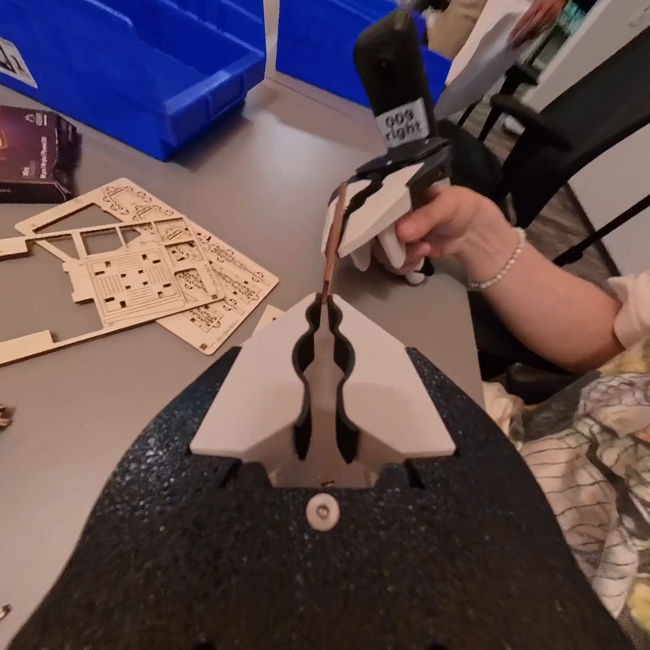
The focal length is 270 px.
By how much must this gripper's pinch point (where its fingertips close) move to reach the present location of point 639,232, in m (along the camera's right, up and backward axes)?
(2.326, 0.672, -1.863)

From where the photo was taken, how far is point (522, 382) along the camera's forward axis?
391 mm

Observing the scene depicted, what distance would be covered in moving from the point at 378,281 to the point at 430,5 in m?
0.700

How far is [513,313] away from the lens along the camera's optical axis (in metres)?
0.313

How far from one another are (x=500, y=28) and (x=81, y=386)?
102.1 centimetres

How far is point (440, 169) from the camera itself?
191 millimetres

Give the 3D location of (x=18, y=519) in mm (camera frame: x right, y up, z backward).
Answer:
(-146, -92, -130)

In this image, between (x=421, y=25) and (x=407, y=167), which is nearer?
(x=407, y=167)

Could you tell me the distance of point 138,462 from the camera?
6.1 centimetres

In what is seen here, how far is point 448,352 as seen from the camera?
26.8 cm

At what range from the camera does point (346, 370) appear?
4.13 inches

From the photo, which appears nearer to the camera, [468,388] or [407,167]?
[407,167]

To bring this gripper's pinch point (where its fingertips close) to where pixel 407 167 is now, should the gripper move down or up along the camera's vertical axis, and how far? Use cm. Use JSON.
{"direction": "up", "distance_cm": 10.6}

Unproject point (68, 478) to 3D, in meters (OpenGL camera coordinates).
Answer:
(-0.133, -0.080, -0.142)

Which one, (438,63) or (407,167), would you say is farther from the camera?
(438,63)

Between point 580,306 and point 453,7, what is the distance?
0.737 metres

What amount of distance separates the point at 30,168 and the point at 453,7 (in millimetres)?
859

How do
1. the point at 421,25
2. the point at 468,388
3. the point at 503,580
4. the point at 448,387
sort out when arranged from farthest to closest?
the point at 421,25 > the point at 468,388 > the point at 448,387 > the point at 503,580

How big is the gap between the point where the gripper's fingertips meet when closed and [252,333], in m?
0.086

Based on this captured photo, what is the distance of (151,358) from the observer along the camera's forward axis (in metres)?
0.182

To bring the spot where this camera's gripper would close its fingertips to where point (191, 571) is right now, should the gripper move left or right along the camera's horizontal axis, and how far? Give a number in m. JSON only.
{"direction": "left", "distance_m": 0.021}

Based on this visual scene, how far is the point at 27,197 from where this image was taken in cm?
20.2

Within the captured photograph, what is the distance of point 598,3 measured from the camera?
2.281 metres

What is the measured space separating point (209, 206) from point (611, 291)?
45.0 centimetres

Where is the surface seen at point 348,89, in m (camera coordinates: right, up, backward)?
(0.040, 0.402, -0.467)

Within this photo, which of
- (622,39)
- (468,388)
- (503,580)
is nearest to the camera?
(503,580)

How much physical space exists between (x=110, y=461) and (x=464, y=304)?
33.6 cm
